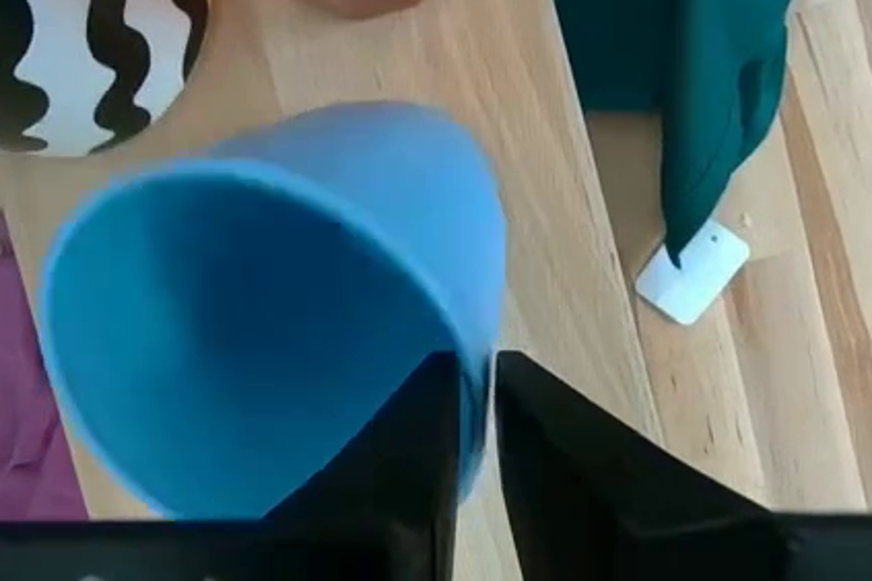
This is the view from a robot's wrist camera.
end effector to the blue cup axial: 3.0 cm
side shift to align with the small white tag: right by 11.9 cm
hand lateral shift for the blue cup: left by 5.6 cm
